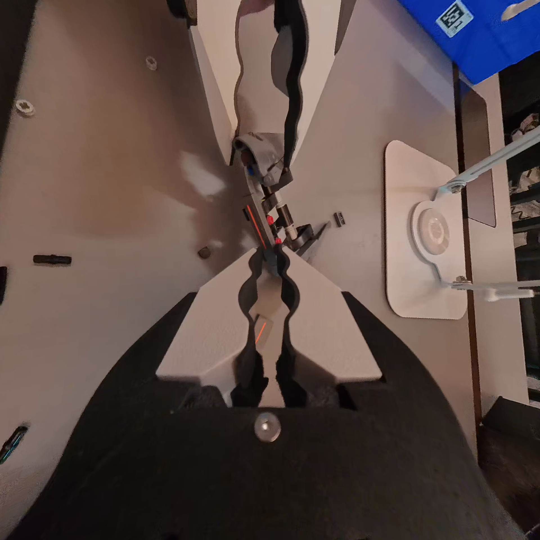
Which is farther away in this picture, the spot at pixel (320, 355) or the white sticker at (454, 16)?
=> the white sticker at (454, 16)
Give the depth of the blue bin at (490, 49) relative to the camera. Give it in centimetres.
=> about 36.2 cm
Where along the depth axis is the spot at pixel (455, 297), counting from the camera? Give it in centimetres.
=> about 31.6 cm
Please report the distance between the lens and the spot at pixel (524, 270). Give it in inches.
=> about 35.5 in
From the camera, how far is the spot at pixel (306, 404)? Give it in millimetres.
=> about 199 mm
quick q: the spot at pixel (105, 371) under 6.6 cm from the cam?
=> no
